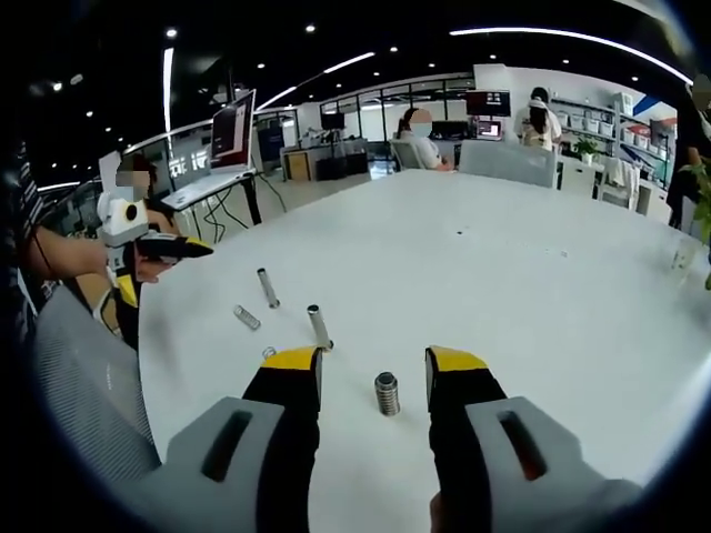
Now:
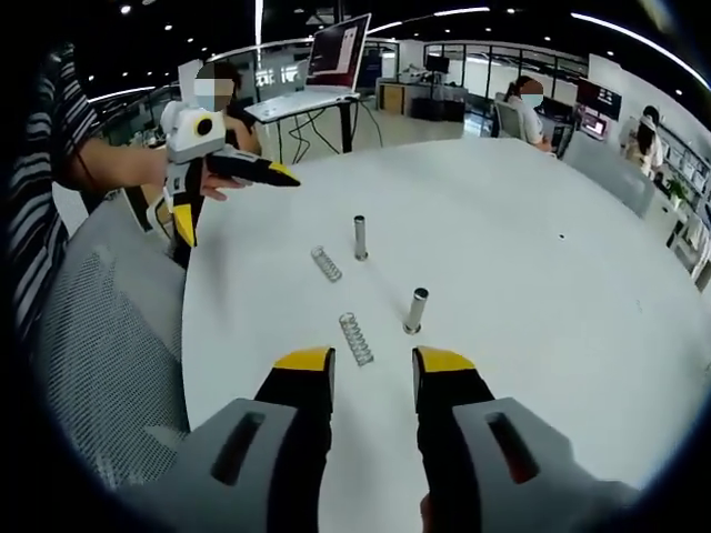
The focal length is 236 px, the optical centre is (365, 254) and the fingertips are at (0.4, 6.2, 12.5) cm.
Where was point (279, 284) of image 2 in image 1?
[212, 342]
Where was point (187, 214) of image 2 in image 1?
[129, 284]
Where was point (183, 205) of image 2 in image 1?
[125, 276]
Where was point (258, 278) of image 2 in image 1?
[195, 341]
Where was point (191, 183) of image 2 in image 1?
[128, 262]
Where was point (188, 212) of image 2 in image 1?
[130, 282]
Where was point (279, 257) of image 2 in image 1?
[208, 320]
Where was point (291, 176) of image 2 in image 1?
[205, 245]
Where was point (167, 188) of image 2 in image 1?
[110, 267]
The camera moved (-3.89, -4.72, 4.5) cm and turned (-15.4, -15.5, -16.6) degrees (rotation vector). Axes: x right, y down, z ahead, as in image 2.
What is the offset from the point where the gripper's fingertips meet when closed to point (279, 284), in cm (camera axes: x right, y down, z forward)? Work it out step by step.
Match in image 1: (212, 342)
Lens distortion: too large to triangulate
Depth by eye ≈ 26.7 cm
Right of the camera ≈ -10.2 cm
Down from the camera ≈ 3.6 cm
Offset = (right, down, depth) - fingertips = (-10.2, 3.6, 26.7) - (0.4, 6.2, 12.5) = (-10.6, -2.6, 14.2) cm
Between the fingers? no
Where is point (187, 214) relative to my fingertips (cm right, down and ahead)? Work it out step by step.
Match in image 1: (129, 284)
Lens distortion: too large to triangulate
Depth by eye ≈ 16.9 cm
Right of the camera ≈ -16.3 cm
Down from the camera ≈ -3.6 cm
Offset = (right, down, depth) - fingertips = (-16.3, -3.6, 16.9) - (0.4, 6.2, 12.5) = (-16.7, -9.8, 4.4) cm
Between the fingers? no
